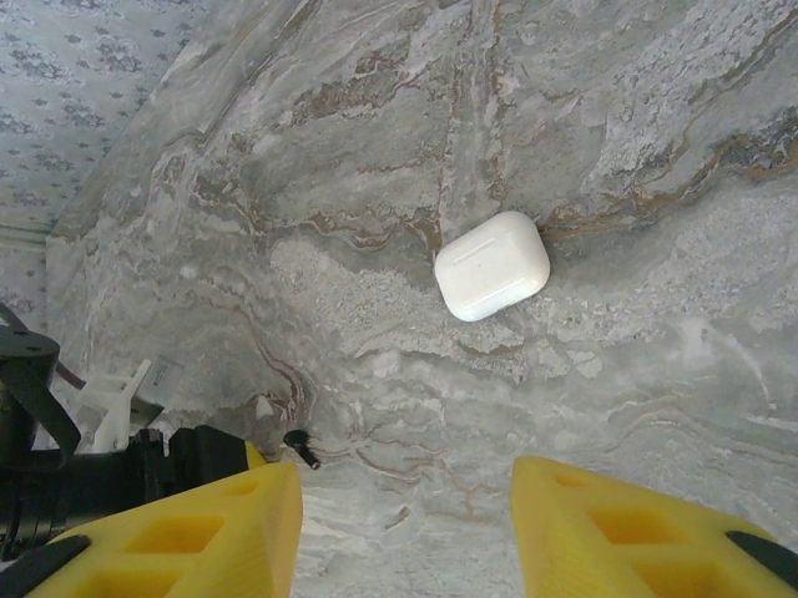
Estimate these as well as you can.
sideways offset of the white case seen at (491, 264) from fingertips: Right: 4.4 centimeters
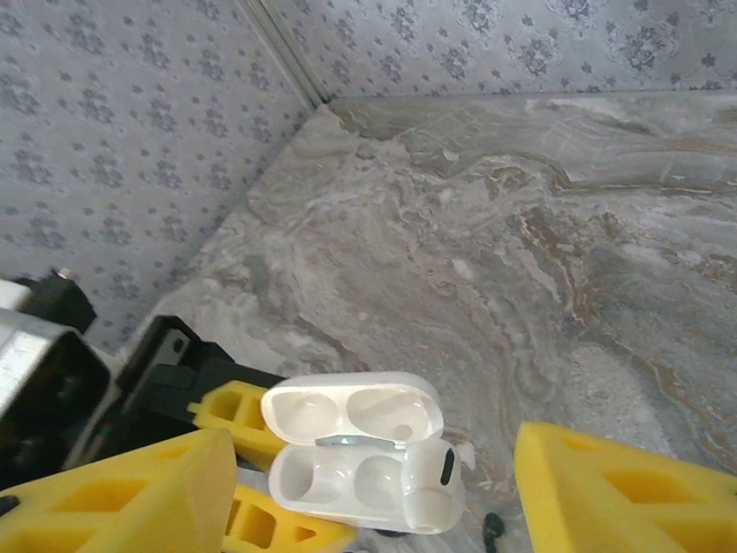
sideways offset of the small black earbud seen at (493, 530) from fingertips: Right: 8.2 centimeters
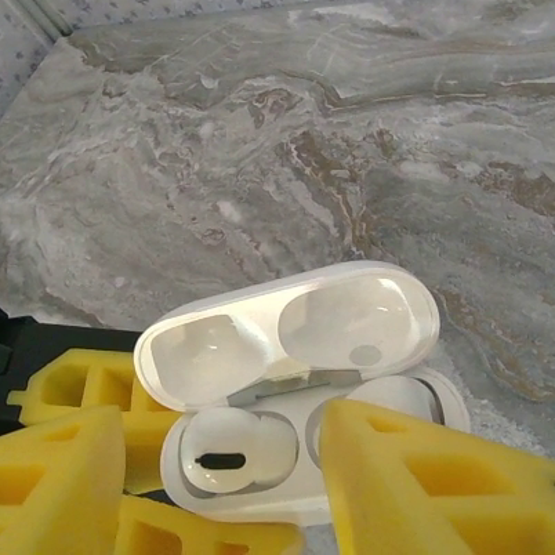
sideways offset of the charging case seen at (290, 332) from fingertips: Right: 1.2 centimeters
